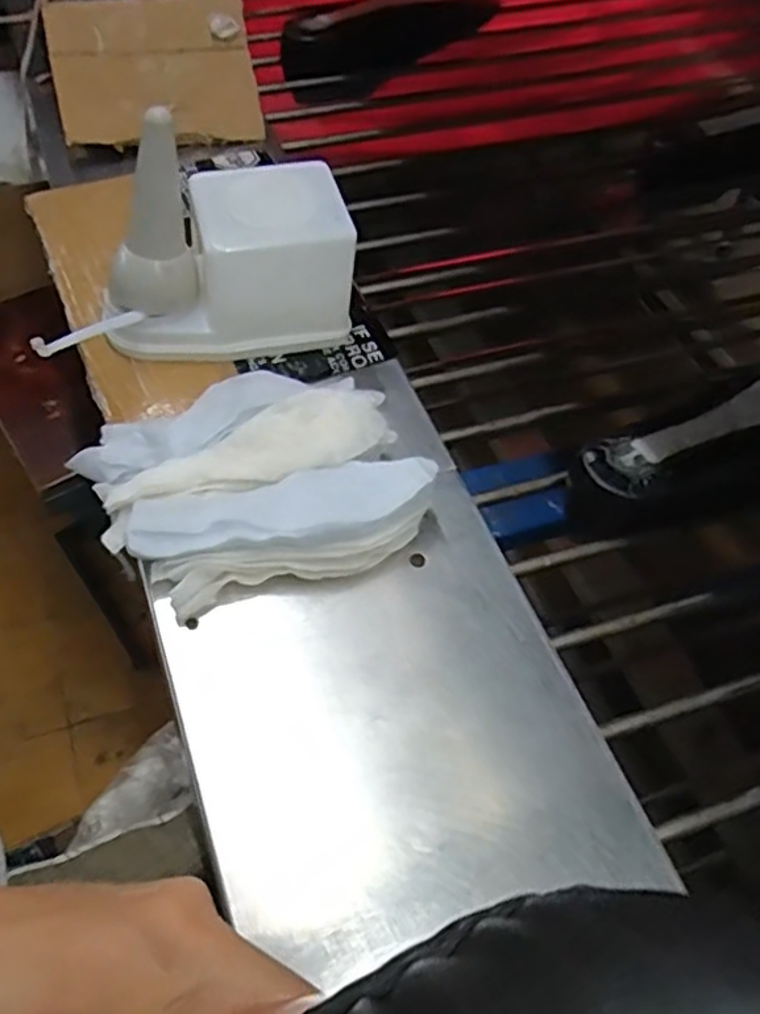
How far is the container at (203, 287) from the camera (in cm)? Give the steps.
Endpoints: (30, 340), (346, 338)
Physical size ≈ 23.3 cm
Apparent size = √((346 − 30)² + (340 − 338)²) = 316 px
Focal length ≈ 750 px
Distance = focal length × physical size / apparent size = 750 × 23.3 / 316 = 55.3 cm
